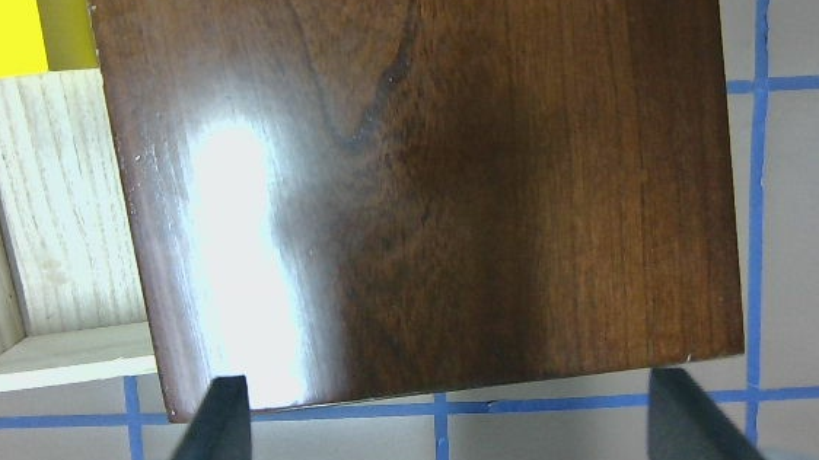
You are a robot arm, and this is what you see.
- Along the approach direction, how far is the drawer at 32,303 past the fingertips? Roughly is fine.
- about 29cm
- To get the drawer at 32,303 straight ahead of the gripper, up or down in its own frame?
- down
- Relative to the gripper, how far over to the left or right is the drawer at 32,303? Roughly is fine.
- left by 26cm
